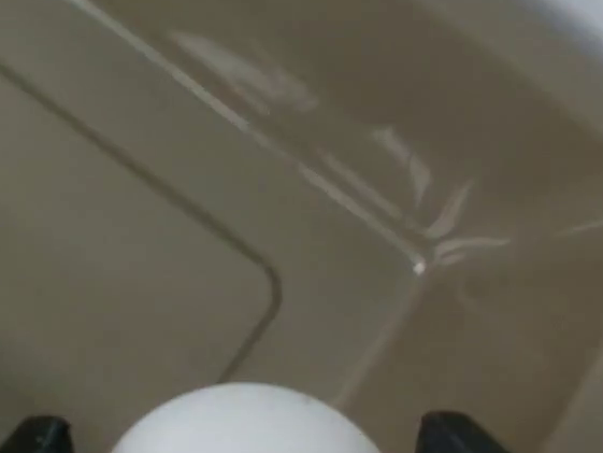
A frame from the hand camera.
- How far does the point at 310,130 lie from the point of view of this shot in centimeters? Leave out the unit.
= 30.2
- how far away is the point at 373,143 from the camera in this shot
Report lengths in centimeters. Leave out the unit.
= 29.2
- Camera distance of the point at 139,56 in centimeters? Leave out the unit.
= 30.2
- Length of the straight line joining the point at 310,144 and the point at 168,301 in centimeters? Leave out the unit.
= 6.6
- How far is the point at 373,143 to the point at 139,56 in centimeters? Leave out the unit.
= 7.8
